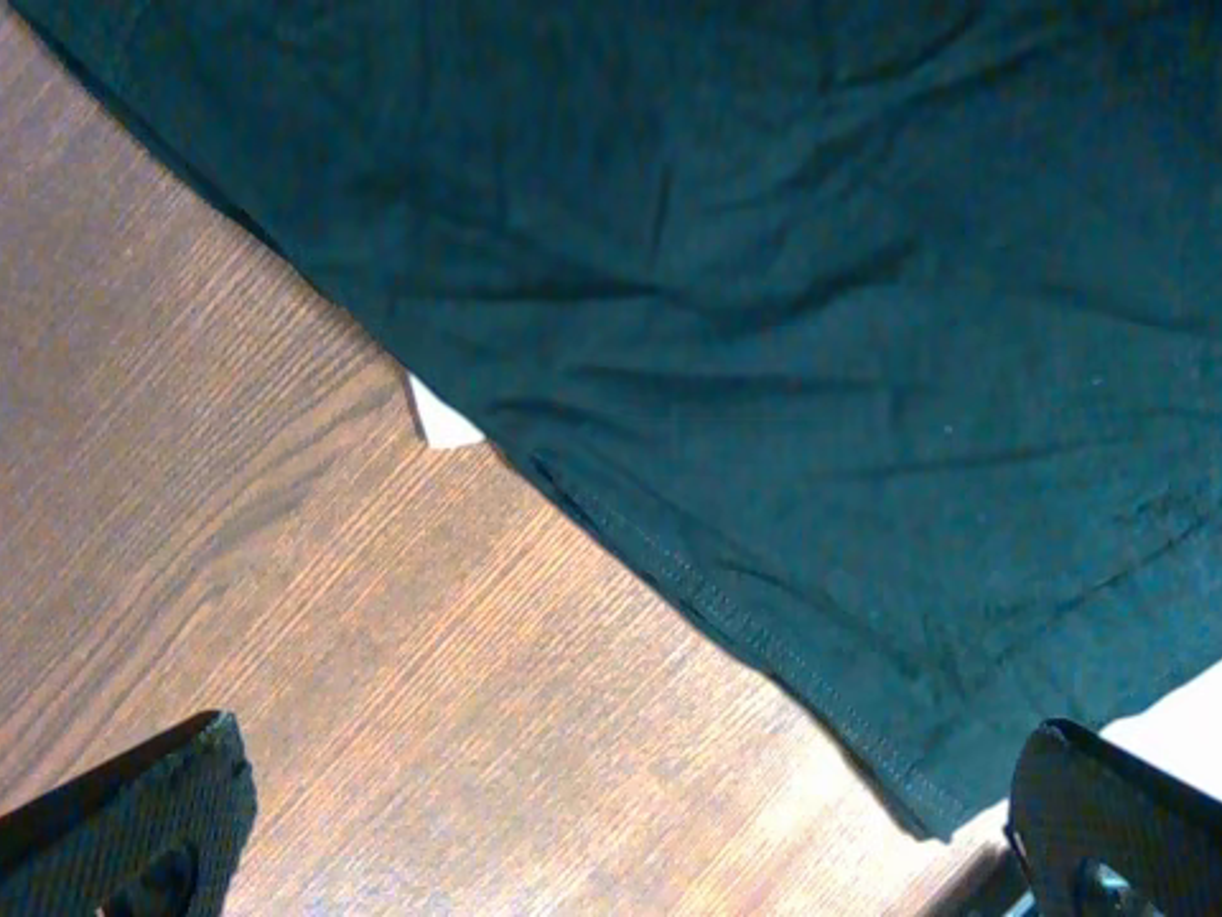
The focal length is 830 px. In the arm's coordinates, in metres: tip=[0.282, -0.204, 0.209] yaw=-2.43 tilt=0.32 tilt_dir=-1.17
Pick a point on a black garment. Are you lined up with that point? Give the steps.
Black garment: at (925, 296)
Going straight down, the gripper lands at: (576, 479)
Gap right in the picture ≈ 0.130 m
Gap up in the picture ≈ 0.068 m
Picture right, in the arm's axes = (cos(yaw), sin(yaw)) = (cos(-2.43), sin(-2.43)) = (-0.757, -0.653)
Picture up, in the arm's axes = (-sin(yaw), cos(yaw)) = (0.653, -0.757)
Move = gap right × picture right + gap up × picture up = 0.130 × (-0.757, -0.653) + 0.068 × (0.653, -0.757) = (-0.054, -0.136) m
Target = tip + move = (0.282, -0.204) + (-0.054, -0.136) = (0.228, -0.340) m
Length of the move = √((-0.054)² + (-0.136)²) = 0.146 m
Lined up (within 0.02 m)? 0.146 ≥ 0.02, so no
